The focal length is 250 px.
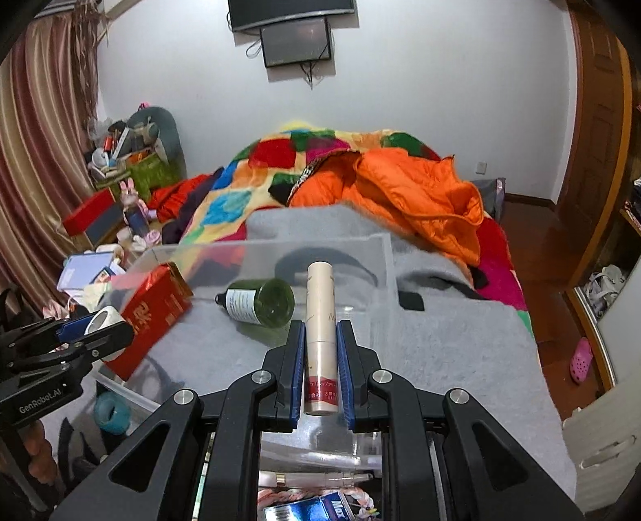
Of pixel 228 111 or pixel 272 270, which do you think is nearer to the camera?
pixel 272 270

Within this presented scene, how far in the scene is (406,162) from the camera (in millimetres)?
440

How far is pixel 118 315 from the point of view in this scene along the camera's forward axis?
14.2cm

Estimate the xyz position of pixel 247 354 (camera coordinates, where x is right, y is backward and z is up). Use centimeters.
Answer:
(-6.5, -20.7, -8.3)

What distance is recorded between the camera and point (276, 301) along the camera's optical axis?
0.20 meters

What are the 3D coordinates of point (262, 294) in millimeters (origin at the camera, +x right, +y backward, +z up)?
(-46, -194, -27)

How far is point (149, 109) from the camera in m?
1.27

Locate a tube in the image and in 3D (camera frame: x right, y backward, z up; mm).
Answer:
[320,322], at (0, -115, -29)

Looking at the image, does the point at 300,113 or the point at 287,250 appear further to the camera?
the point at 300,113

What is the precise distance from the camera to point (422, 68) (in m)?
1.12

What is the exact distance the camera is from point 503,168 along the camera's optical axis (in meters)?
1.47

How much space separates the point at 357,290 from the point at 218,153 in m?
1.79

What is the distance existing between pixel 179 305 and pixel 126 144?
1.81 m

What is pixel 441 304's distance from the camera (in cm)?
23.0

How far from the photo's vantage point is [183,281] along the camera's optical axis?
255 mm

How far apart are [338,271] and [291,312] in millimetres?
54

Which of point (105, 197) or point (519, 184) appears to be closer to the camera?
point (105, 197)

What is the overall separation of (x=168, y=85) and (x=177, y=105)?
189mm
